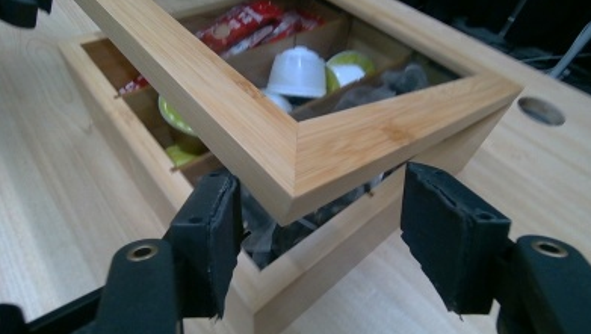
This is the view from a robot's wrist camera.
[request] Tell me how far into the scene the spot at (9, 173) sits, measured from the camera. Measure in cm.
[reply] Maybe 23.5 centimeters.
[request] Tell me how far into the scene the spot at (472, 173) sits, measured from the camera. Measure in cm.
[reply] Maybe 28.6 centimeters.
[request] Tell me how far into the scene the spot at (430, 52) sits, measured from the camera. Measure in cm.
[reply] Maybe 25.5 centimeters.
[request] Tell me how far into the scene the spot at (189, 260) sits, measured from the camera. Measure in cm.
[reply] Maybe 6.7 centimeters.
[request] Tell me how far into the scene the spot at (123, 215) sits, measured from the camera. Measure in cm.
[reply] Maybe 22.3 centimeters.
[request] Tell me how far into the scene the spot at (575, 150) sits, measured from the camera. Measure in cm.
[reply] Maybe 32.2 centimeters.
